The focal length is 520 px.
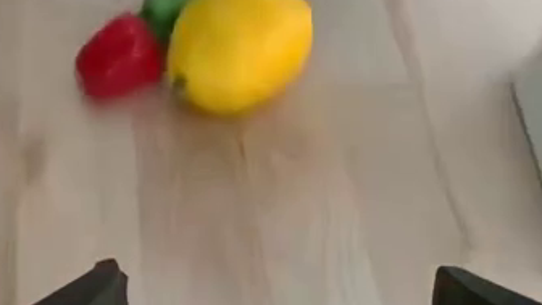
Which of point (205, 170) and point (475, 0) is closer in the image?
point (205, 170)

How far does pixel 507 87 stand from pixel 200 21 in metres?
0.171

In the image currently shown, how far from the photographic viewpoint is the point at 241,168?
0.220 metres

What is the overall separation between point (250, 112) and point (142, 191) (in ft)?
0.200

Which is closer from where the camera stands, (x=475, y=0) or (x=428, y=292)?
(x=428, y=292)

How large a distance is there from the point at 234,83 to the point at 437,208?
0.107 m

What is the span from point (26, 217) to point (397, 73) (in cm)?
18.4

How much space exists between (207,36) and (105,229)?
8.2cm

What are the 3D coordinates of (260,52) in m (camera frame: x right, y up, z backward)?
(-0.004, 0.038, -0.206)

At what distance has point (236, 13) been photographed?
0.202 meters

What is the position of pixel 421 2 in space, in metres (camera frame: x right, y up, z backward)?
(0.081, 0.081, -0.297)

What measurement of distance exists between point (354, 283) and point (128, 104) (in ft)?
0.390

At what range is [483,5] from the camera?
0.309 m

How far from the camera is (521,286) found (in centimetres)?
23.1

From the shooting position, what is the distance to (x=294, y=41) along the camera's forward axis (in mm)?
213

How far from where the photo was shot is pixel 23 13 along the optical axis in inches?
8.92

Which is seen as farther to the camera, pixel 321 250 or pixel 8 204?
pixel 321 250

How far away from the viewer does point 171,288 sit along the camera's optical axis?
0.622 feet

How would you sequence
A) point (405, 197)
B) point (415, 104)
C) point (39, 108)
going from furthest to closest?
point (415, 104)
point (405, 197)
point (39, 108)

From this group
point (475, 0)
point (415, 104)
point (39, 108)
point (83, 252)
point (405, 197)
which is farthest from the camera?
point (475, 0)

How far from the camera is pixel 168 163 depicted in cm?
21.3

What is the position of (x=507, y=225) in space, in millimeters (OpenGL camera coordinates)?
(107, -33, -244)

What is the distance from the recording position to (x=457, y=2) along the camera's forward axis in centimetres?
30.4
